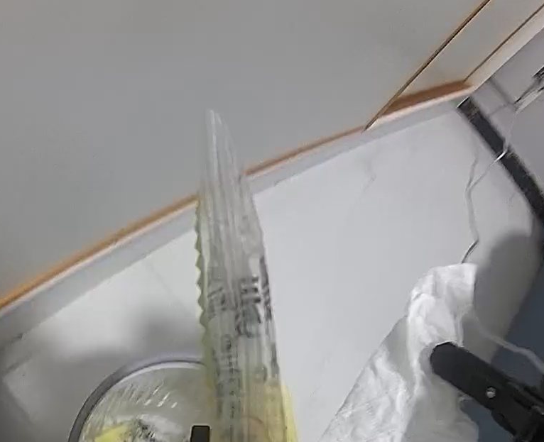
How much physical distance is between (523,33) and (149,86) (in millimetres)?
1249

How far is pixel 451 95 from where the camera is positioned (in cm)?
113.0

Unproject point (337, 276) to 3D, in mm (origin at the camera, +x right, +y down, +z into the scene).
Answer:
(114, 93, 749)

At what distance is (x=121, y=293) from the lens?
1.867ft

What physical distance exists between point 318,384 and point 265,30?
19.45 inches

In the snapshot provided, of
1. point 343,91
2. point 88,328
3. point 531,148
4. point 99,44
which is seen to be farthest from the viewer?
point 531,148

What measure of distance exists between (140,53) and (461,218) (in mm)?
962

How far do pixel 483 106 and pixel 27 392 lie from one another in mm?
1486

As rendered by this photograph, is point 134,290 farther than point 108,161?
Yes

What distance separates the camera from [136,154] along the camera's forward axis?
0.38 m

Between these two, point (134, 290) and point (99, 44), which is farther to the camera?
point (134, 290)

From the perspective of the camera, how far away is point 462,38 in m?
0.75

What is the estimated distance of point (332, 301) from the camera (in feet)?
2.35

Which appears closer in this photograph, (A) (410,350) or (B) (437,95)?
(A) (410,350)

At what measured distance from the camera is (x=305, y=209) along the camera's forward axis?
0.80 metres

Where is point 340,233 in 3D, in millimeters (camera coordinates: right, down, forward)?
(127, 20, 809)

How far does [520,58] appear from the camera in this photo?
1.18m

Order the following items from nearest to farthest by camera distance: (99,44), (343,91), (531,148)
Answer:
(99,44)
(343,91)
(531,148)

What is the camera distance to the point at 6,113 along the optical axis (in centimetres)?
21.9

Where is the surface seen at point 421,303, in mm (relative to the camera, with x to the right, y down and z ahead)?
(100, 50, 276)

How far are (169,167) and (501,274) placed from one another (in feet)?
2.98

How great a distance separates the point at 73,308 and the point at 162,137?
290 millimetres

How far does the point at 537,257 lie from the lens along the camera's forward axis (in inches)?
46.10
